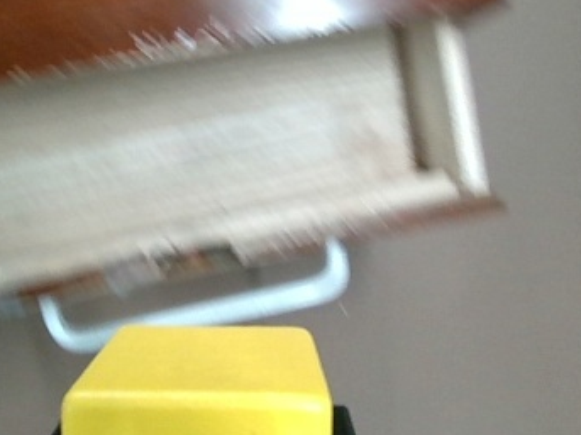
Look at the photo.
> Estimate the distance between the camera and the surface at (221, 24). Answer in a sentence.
The range from the camera to the surface at (221, 24) is 11.6in.
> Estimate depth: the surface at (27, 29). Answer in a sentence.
Seen from the camera, the surface at (27, 29) lies at a depth of 11.0in.
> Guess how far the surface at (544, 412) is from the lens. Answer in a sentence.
The estimated depth of the surface at (544, 412) from the camera is 22.4in.
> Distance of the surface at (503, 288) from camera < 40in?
Yes
